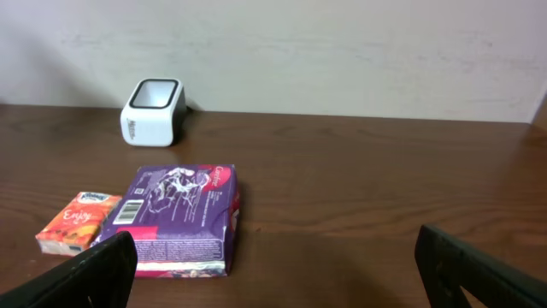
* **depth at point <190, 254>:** 24.8 cm.
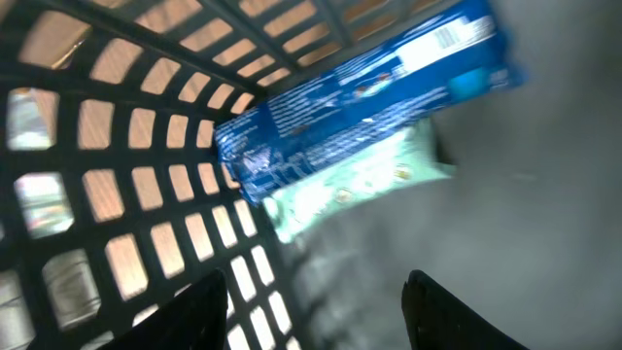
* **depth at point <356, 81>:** 17.8 cm.
